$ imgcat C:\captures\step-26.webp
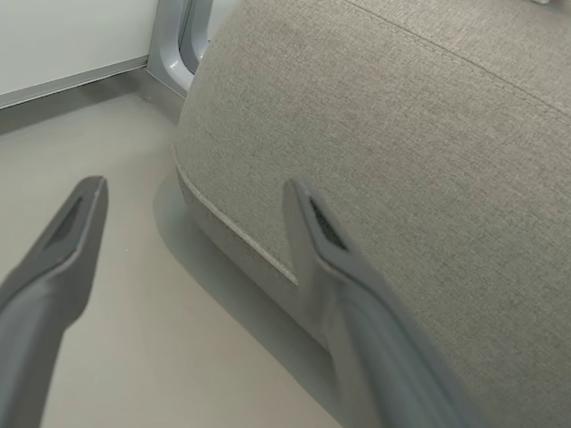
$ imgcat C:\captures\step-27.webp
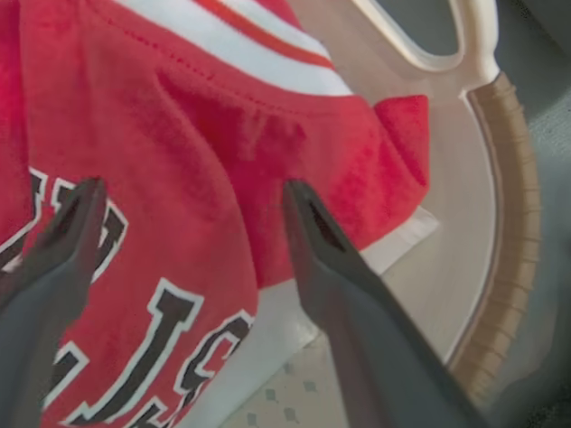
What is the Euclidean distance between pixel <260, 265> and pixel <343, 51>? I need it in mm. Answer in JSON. {"value_mm": 87}
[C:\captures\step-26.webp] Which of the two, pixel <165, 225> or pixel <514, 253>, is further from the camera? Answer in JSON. {"value": "pixel <165, 225>"}
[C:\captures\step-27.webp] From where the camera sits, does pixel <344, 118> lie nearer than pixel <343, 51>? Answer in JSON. {"value": true}
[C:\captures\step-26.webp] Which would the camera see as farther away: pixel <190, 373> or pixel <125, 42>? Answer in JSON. {"value": "pixel <125, 42>"}
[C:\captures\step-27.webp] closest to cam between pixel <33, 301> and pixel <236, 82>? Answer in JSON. {"value": "pixel <33, 301>"}
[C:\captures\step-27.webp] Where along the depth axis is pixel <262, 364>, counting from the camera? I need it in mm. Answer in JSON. {"value_mm": 197}
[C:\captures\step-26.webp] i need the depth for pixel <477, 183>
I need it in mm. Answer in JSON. {"value_mm": 290}
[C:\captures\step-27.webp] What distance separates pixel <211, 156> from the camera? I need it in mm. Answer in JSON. {"value_mm": 106}
